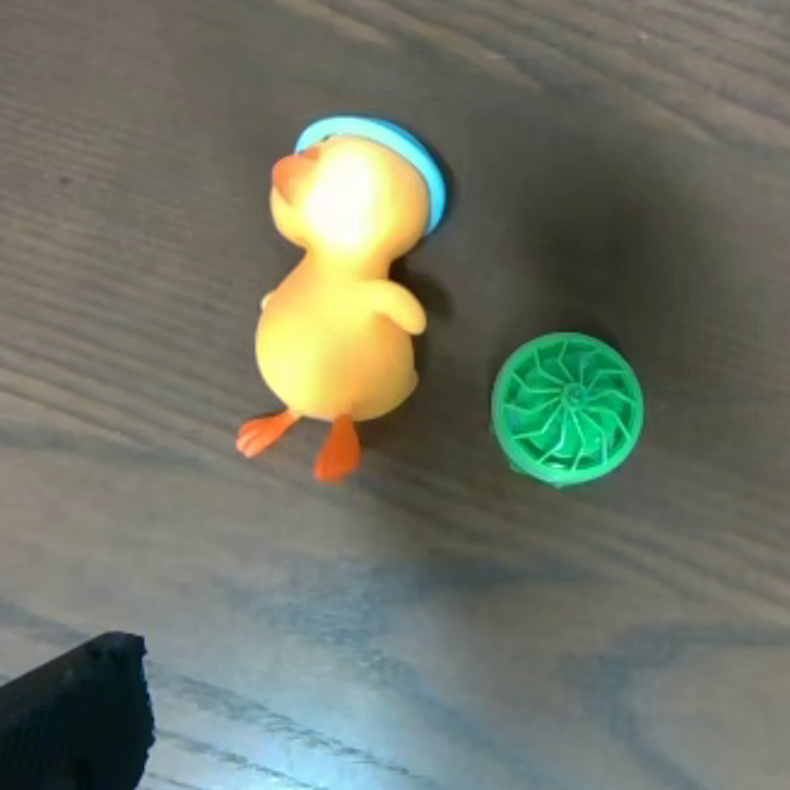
To reach the green toy located at column 567, row 403, the hand has to go right.
Compared with the fingertips, the duck located at column 357, row 184 sits off to the side by 0.05 m to the left.
To point right at the duck located at column 357, row 184, the image-frame shift for the gripper is up.
